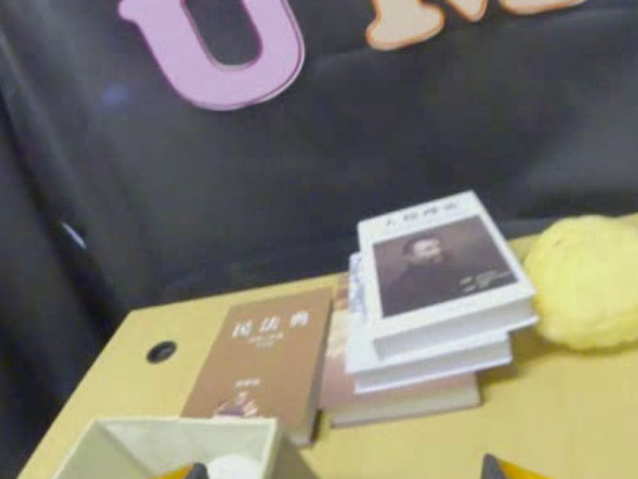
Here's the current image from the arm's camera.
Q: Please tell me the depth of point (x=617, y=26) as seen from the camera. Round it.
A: 66 cm
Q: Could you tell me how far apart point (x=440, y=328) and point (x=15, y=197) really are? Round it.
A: 88 cm
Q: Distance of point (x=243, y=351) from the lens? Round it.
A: 69 cm
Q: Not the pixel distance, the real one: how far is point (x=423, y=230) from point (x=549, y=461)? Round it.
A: 37 cm
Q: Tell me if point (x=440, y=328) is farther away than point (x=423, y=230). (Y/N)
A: N
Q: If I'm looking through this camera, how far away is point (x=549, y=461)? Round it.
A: 42 cm
